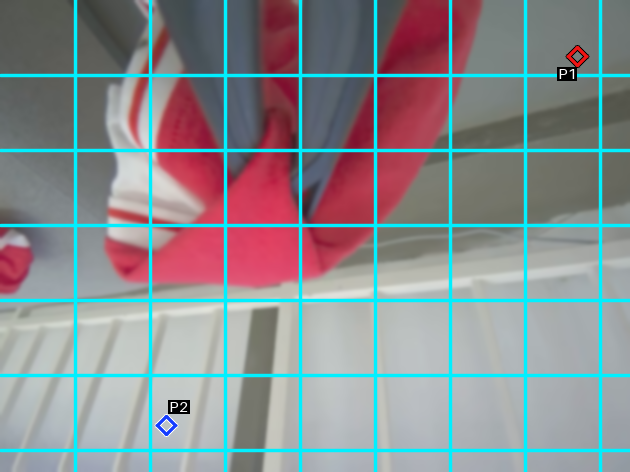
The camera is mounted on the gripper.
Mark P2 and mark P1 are one thousand two hundred seventy-three millimetres apart.
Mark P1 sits five hundred thirty-six millimetres from the camera.
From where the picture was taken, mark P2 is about eight hundred ninety millimetres away.
